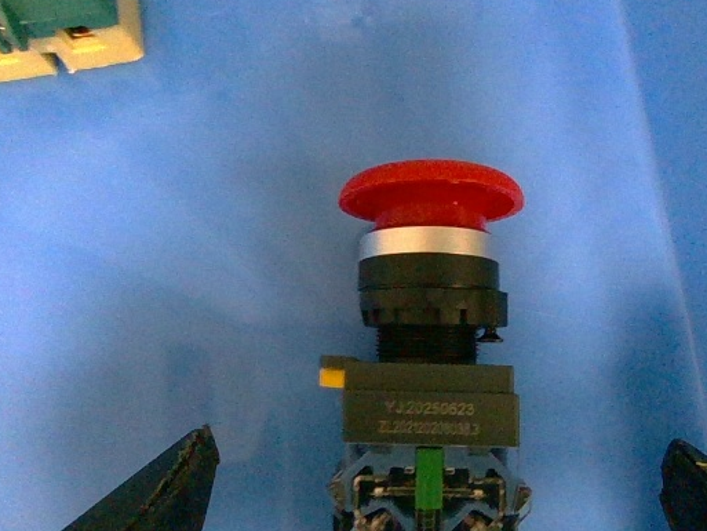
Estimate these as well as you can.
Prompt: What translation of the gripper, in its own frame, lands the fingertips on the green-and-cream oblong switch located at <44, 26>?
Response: Left 85 mm, up 65 mm, forward 63 mm

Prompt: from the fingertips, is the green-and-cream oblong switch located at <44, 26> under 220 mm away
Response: Yep

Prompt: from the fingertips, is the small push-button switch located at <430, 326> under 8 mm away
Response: Nope

